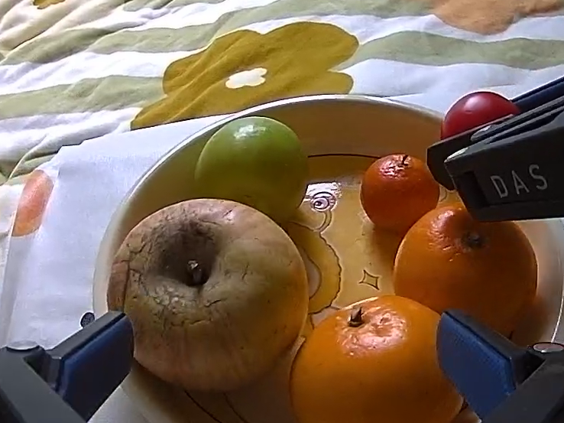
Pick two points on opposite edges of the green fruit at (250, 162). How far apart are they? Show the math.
Real size ≈ 5.0 cm
Edge pixels: (202, 147), (307, 181)
Size in the image = √((307 - 202)² + (181 - 147)²) = 110 px
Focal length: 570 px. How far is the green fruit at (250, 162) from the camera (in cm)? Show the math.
Depth = focal length × real size / size in the image = 570 × 5.0 / 110 = 25.9 cm
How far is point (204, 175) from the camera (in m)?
0.247
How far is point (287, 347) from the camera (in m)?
0.188
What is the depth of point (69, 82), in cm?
73.4
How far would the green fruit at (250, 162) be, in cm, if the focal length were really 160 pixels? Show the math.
Depth = focal length × real size / size in the image = 160 × 5.0 / 110 = 7.3 cm
